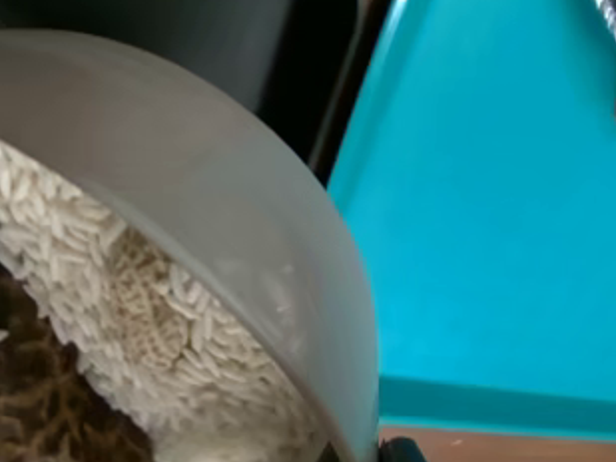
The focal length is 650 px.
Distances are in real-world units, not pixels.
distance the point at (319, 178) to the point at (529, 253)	100 mm
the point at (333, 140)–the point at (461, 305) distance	97 mm
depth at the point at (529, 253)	262 mm
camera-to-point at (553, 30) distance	214 mm
